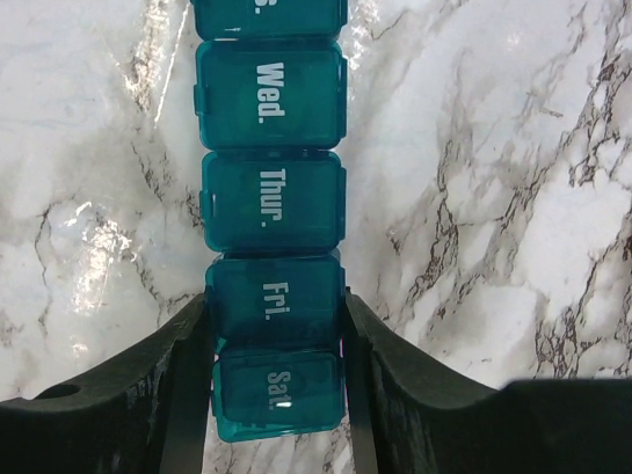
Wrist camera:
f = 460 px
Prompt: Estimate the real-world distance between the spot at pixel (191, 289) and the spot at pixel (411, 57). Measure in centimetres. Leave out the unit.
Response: 12.9

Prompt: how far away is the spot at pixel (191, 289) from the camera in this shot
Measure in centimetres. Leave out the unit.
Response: 18.7

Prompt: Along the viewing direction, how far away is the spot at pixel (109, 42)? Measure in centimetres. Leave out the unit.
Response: 17.3

